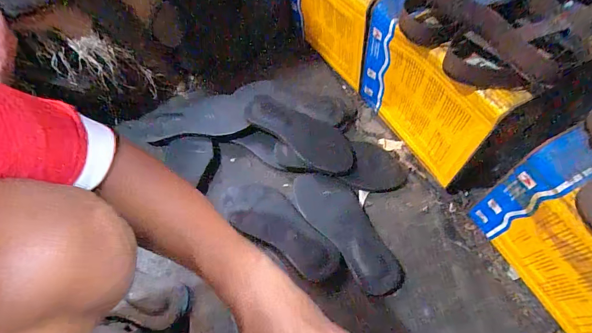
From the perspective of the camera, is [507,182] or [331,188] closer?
[507,182]

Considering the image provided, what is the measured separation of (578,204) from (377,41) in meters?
0.35

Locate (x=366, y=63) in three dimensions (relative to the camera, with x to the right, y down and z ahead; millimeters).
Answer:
(130, -189, 601)

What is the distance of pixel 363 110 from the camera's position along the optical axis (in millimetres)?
681

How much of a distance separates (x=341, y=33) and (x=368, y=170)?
27.9 cm

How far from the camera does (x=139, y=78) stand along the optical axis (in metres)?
0.67

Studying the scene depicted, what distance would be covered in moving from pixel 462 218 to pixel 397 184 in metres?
0.12

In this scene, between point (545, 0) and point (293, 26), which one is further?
point (293, 26)

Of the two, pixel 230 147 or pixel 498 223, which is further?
pixel 230 147

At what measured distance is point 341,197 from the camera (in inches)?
23.38

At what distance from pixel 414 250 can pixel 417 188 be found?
0.11 m

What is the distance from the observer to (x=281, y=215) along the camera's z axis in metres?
0.58

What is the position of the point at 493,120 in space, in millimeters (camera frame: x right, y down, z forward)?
(247, -58, 410)

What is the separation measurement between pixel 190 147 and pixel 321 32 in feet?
1.19

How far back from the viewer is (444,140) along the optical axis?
521 mm

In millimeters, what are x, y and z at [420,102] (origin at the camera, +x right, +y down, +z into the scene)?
(205, -106, 538)

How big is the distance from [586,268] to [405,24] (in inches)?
14.80

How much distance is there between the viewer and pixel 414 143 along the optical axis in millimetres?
603

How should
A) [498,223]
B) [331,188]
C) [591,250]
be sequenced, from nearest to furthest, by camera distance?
[591,250] < [498,223] < [331,188]

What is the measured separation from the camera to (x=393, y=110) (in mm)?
614

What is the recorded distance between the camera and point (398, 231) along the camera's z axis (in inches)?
21.74

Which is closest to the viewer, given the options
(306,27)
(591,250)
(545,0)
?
(591,250)

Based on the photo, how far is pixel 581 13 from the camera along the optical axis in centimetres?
40.9
